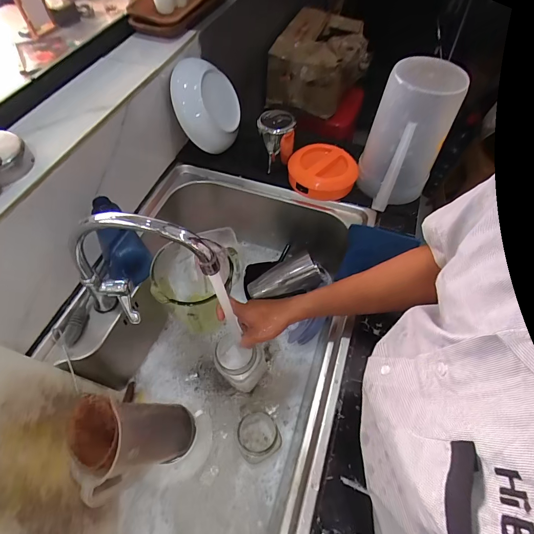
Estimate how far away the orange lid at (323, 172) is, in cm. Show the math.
Endpoints: (287, 172), (358, 172)
Physical size ~ 16.1 cm
Size in the image = 358 - 287 = 71 px
Focal length ~ 350 px
Distance = focal length * physical size / size in the image = 350 * 16.1 / 71 = 79.4 cm
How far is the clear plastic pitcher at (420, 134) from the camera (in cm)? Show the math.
Endpoints: (440, 58), (372, 208)
Physical size ~ 34.5 cm
Size in the image = sqrt((440 - 372)**2 + (208 - 58)**2) = 165 px
Distance = focal length * physical size / size in the image = 350 * 34.5 / 165 = 73.2 cm
